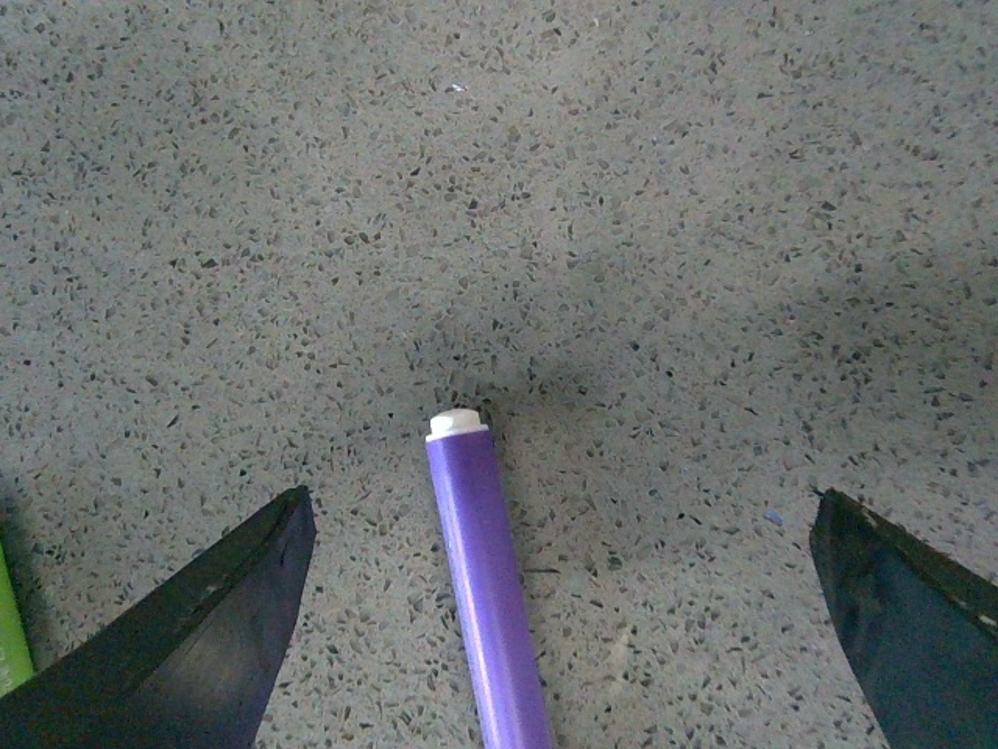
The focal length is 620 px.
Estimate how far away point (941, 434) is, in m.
0.144
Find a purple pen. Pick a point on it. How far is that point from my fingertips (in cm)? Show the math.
Where the fingertips would meet: pixel (553, 515), depth: about 10.2 cm
Purple pen: pixel (459, 443), depth: about 14.1 cm
Forward = object depth - fingertip depth = 14.1 - 10.2 = 3.9 cm
Right of the fingertips: about -1.8 cm
Down from the fingertips: about -0.8 cm
Total distance = sqrt(forward^2 + right^2 + down^2) = sqrt(3.9^2 + (-1.8)^2 + (-0.8)^2) = 4.4 cm
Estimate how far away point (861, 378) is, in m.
0.147
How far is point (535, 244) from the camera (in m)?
0.157
